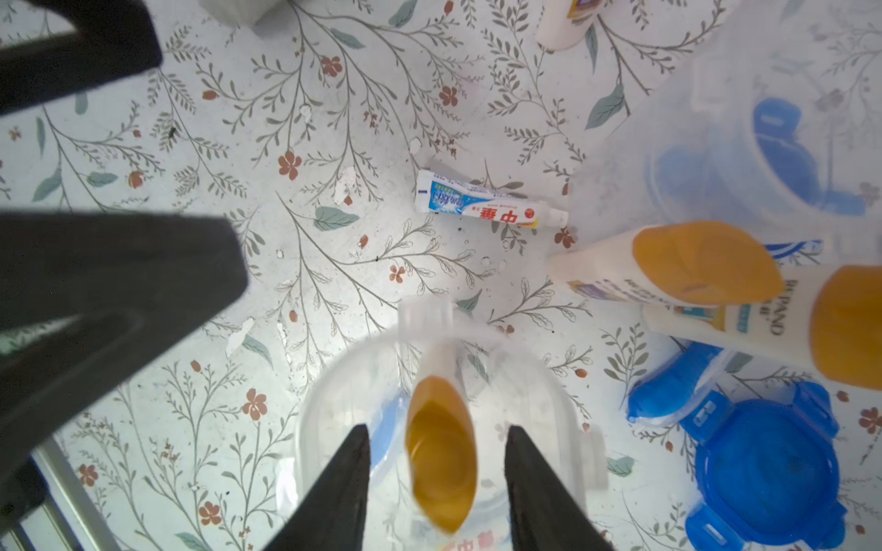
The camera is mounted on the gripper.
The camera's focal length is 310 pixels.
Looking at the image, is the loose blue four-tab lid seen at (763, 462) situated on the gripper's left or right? Right
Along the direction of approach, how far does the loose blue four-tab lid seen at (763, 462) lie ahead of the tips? Approx. 72 mm
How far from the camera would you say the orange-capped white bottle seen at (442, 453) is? Approx. 95 mm
